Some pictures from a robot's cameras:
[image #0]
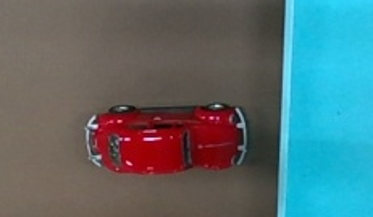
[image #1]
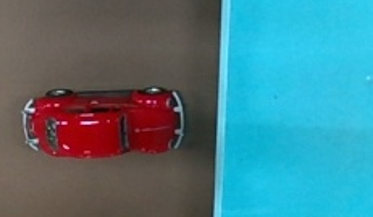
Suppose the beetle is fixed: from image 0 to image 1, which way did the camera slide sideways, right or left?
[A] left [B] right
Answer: [B] right
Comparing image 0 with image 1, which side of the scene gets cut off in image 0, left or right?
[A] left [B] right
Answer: [B] right
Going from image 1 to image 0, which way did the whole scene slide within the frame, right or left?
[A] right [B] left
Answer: [A] right
